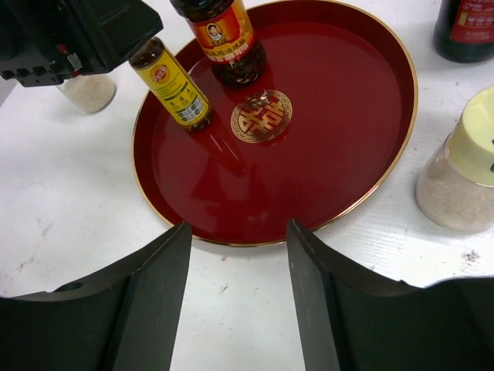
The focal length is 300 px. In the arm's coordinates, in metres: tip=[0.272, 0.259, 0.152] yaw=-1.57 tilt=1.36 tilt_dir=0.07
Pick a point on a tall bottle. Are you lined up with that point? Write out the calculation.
Tall bottle: pixel (220, 25)
Where the gripper would land, going straight down: (294, 276)
Error right in the picture: about -0.031 m
Error up in the picture: about 0.216 m
Picture right, in the arm's axes = (cos(yaw), sin(yaw)) = (cos(-1.57), sin(-1.57)) = (0.001, -1.000)
Picture up, in the arm's axes = (-sin(yaw), cos(yaw)) = (1.000, 0.001)
Move = error right * picture right + error up * picture up = -0.031 * (0.001, -1.000) + 0.216 * (1.000, 0.001) = (0.216, 0.031) m
Goal = tip + move = (0.272, 0.259) + (0.216, 0.031) = (0.488, 0.290) m
Length of the move = sqrt(0.216^2 + 0.031^2) = 0.218 m
Lined up (within 0.02 m)? 0.218 >= 0.02, so no
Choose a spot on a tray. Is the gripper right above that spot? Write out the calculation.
Tray: pixel (338, 83)
Where the gripper would land, going straight down: (294, 276)
Error right in the picture: about 0.066 m
Error up in the picture: about 0.191 m
Picture right, in the arm's axes = (cos(yaw), sin(yaw)) = (cos(-1.57), sin(-1.57)) = (0.001, -1.000)
Picture up, in the arm's axes = (-sin(yaw), cos(yaw)) = (1.000, 0.001)
Move = error right * picture right + error up * picture up = 0.066 * (0.001, -1.000) + 0.191 * (1.000, 0.001) = (0.191, -0.066) m
Goal = tip + move = (0.272, 0.259) + (0.191, -0.066) = (0.463, 0.193) m
Length of the move = sqrt(0.191^2 + (-0.066)^2) = 0.202 m
Lined up (within 0.02 m)? 0.202 >= 0.02, so no
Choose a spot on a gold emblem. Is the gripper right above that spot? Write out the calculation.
Gold emblem: pixel (261, 117)
Where the gripper would land, going straight down: (294, 276)
Error right in the picture: about -0.020 m
Error up in the picture: about 0.169 m
Picture right, in the arm's axes = (cos(yaw), sin(yaw)) = (cos(-1.57), sin(-1.57)) = (0.001, -1.000)
Picture up, in the arm's axes = (-sin(yaw), cos(yaw)) = (1.000, 0.001)
Move = error right * picture right + error up * picture up = -0.020 * (0.001, -1.000) + 0.169 * (1.000, 0.001) = (0.169, 0.020) m
Goal = tip + move = (0.272, 0.259) + (0.169, 0.020) = (0.441, 0.279) m
Length of the move = sqrt(0.169^2 + 0.020^2) = 0.170 m
Lined up (within 0.02 m)? 0.170 >= 0.02, so no
